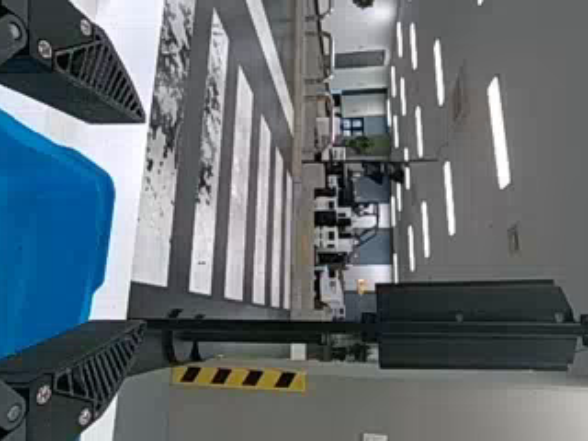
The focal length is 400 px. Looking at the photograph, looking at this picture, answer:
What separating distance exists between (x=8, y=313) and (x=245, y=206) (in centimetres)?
364.9

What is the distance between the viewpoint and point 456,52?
5.58 m

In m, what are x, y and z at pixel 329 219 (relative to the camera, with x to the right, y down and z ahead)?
(0.714, -0.018, 8.105)

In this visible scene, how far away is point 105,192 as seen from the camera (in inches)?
16.40

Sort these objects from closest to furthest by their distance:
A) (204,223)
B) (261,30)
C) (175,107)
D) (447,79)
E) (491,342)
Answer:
(491,342) < (175,107) < (204,223) < (261,30) < (447,79)

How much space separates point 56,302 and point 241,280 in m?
3.47

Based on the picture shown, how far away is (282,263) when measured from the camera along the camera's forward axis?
584.7cm

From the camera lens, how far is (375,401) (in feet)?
6.93

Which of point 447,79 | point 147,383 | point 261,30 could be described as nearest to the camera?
point 147,383

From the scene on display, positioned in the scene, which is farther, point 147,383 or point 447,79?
point 447,79

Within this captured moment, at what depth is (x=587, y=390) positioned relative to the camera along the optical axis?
1.99 m

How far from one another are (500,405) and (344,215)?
6193 millimetres

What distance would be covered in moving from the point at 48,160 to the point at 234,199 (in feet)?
10.84

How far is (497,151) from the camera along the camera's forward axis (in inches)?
168.68

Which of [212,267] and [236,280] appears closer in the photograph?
[212,267]

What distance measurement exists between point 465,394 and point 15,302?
2.19m

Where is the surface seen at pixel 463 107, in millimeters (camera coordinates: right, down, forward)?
(2230, -1489, 5273)

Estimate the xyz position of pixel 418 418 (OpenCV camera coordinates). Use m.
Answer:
(0.636, 1.019, 2.060)

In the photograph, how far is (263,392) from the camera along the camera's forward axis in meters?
2.21

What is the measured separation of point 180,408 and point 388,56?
8.04 meters

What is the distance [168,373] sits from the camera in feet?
7.44

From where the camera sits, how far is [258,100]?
460.7cm

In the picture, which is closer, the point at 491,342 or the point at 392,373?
the point at 491,342
